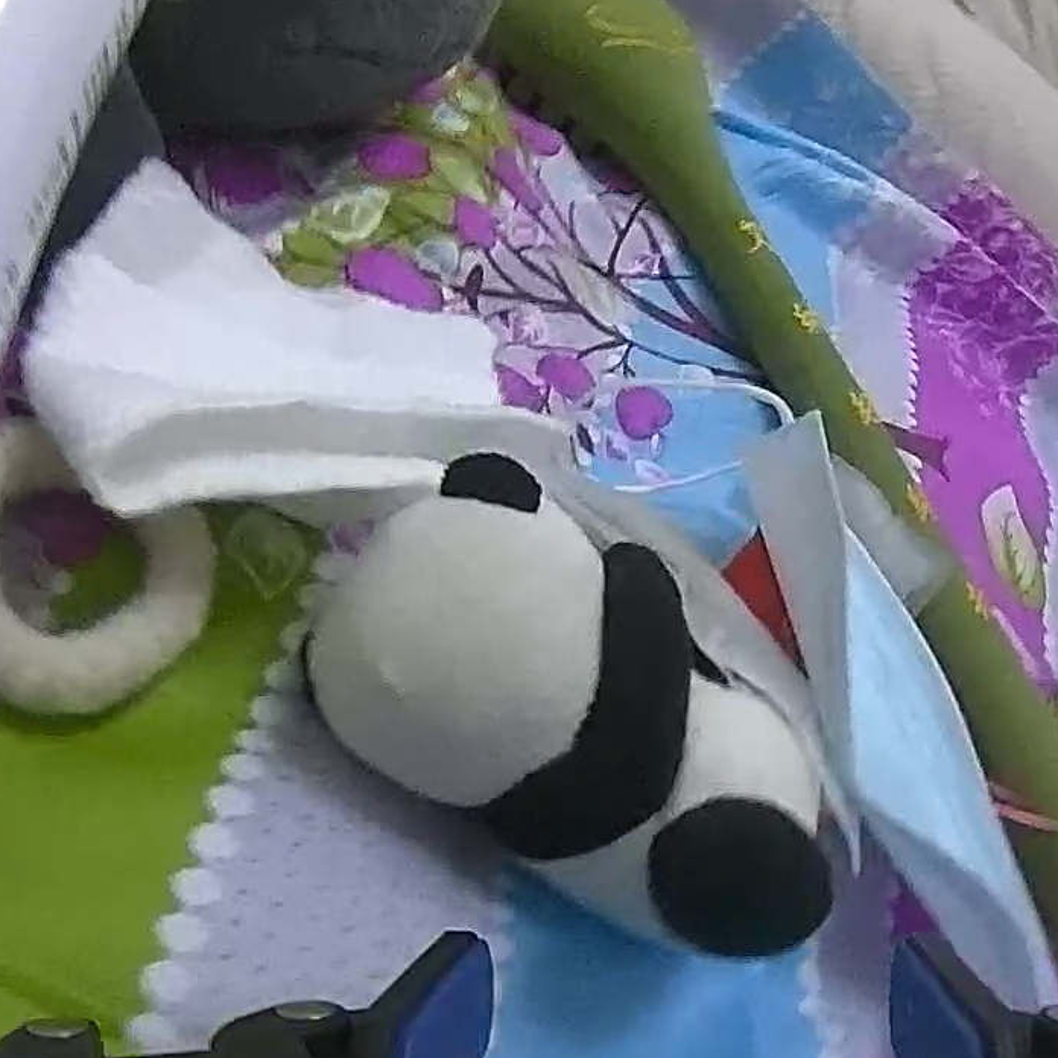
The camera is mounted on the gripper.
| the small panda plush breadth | 5.7 centimeters |
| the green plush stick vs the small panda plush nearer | The small panda plush |
